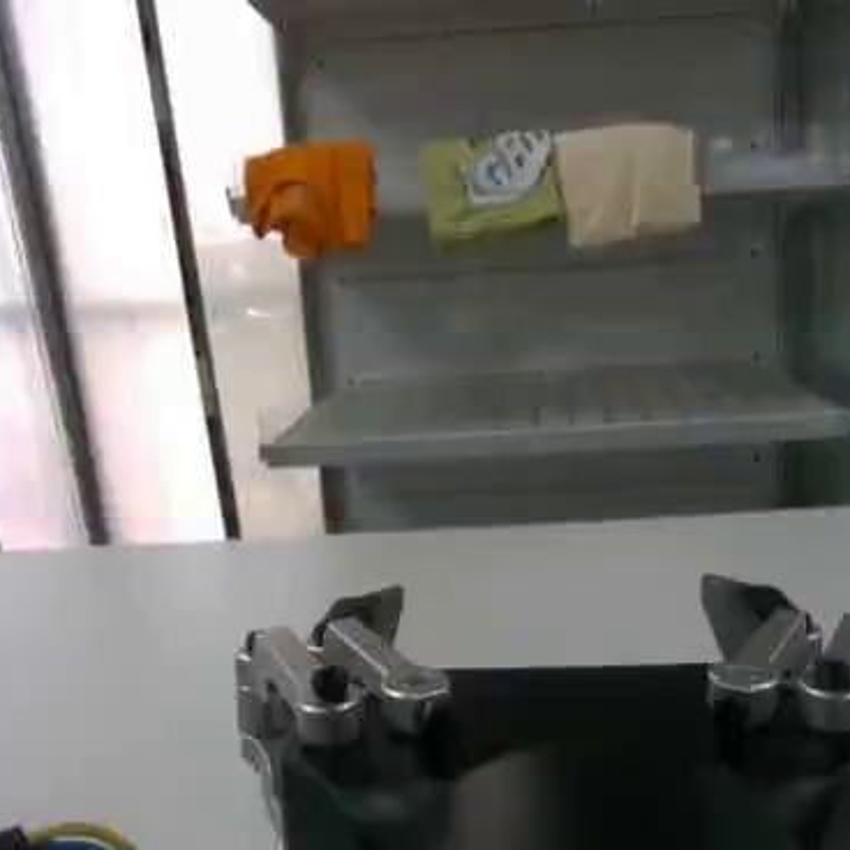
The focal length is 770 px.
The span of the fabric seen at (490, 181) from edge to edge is 181 mm.
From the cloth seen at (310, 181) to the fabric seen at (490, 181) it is 252 mm.
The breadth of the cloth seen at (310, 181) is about 188 mm.
